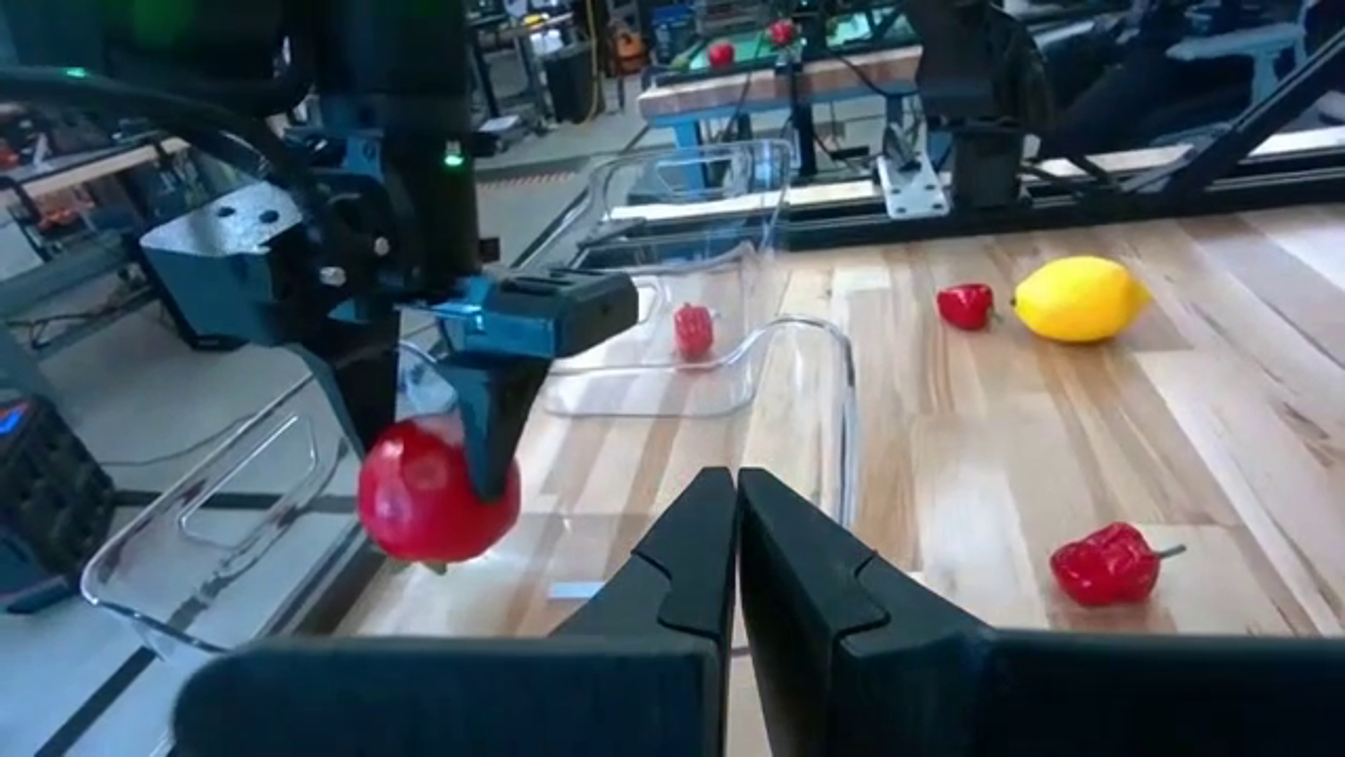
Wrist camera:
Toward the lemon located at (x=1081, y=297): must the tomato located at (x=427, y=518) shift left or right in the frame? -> Right
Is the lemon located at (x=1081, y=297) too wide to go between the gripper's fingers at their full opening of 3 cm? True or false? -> True
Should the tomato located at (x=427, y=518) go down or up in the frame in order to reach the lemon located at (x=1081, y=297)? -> Up
